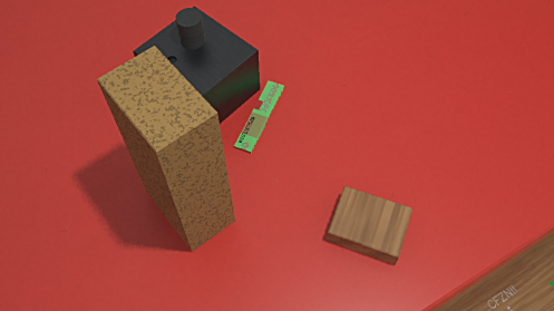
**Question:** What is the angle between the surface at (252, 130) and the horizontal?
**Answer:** ~1°

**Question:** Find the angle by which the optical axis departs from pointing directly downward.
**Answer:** ~31°

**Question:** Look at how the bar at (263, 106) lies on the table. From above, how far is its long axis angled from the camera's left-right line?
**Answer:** ~68°

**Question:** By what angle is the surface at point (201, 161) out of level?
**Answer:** ~90°

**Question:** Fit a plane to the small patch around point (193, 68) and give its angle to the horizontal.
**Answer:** ~0°

